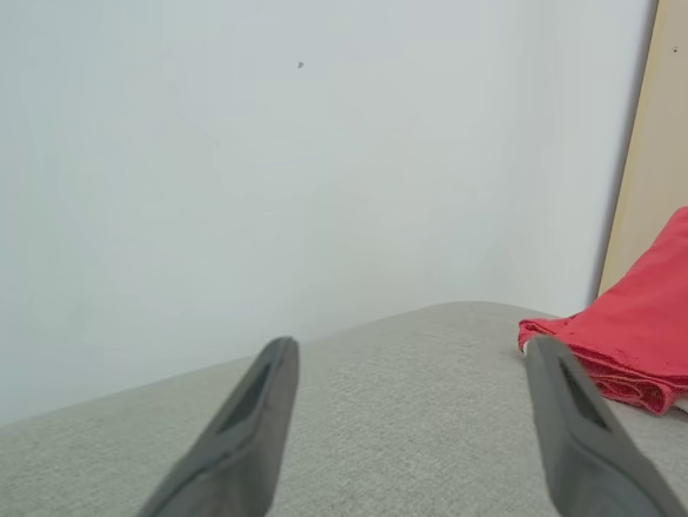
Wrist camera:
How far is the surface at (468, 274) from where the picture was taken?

approximately 27.0 inches

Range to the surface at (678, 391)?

approximately 12.8 inches

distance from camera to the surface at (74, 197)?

approximately 15.3 inches

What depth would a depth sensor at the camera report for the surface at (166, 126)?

approximately 16.7 inches

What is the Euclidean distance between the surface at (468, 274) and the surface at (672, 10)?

approximately 22.8 inches

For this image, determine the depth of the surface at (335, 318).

approximately 22.1 inches

